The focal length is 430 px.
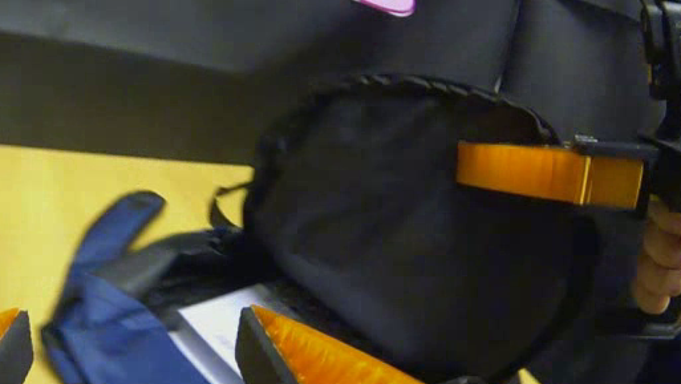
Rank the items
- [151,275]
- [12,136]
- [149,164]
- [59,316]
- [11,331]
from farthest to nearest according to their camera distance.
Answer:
[149,164] → [12,136] → [151,275] → [59,316] → [11,331]

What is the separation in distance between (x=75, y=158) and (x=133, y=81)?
151 millimetres

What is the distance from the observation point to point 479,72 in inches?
32.64

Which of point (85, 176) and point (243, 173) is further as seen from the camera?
point (243, 173)

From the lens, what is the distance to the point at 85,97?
0.483 metres

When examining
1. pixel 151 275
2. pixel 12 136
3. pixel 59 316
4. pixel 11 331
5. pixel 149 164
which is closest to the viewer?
pixel 11 331

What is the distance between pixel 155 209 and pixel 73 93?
22.2 centimetres

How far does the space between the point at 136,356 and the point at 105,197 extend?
11.30 inches

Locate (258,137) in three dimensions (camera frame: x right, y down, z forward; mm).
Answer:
(-135, -101, 686)

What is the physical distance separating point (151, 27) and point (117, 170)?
23.6 cm

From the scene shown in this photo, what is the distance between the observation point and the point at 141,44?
494 mm

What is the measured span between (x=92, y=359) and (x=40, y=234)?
19.8 cm

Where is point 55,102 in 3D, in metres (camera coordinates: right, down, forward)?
(-0.371, -0.134, 0.456)

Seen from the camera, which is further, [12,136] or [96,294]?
[12,136]

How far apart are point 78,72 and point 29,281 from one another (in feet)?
1.101

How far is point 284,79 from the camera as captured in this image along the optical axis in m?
0.655

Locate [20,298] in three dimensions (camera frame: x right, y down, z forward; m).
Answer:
(-0.245, 0.110, 0.264)

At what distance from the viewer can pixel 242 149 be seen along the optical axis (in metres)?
0.685

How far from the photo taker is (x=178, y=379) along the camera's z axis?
0.852 ft

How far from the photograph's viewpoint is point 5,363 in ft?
0.287

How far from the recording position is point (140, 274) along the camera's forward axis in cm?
30.4

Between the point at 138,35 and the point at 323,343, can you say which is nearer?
the point at 323,343

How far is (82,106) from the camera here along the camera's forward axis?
488 mm
